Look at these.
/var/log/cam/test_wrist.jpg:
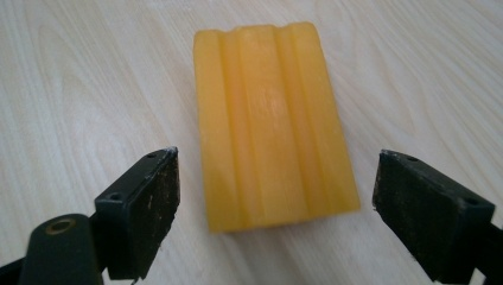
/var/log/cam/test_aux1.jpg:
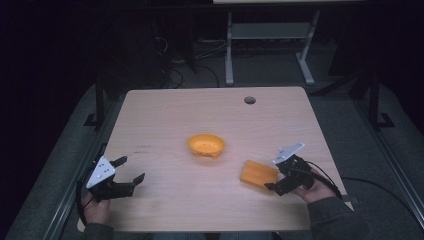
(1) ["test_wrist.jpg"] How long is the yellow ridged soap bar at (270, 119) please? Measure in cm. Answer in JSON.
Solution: {"value_cm": 10.6}
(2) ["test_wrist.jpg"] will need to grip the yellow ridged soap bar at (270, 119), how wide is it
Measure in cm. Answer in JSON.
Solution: {"value_cm": 7.0}
